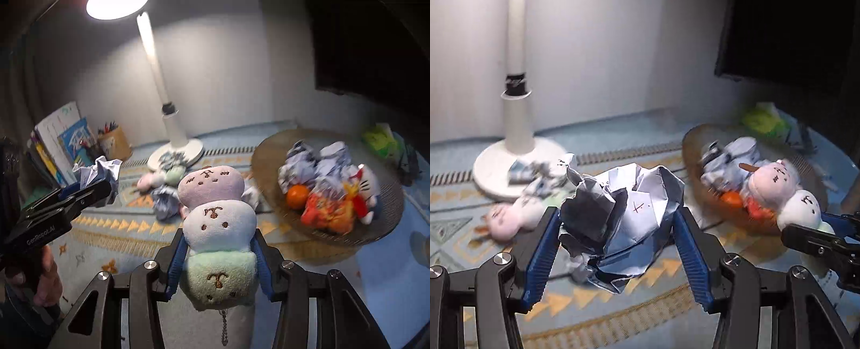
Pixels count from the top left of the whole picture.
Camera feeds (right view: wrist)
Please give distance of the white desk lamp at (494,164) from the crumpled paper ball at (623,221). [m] Somewhere around 0.312 metres.
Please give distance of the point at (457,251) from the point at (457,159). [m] Somewhere around 0.201 metres.
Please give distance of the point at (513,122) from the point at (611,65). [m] Somewhere around 0.215 metres.
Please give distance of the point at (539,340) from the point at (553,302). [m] Somewhere around 0.044 metres.
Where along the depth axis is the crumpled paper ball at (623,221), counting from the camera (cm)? The camera is 10.4 centimetres from the crumpled paper ball at (623,221).
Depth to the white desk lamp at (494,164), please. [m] The depth is 0.323 metres.
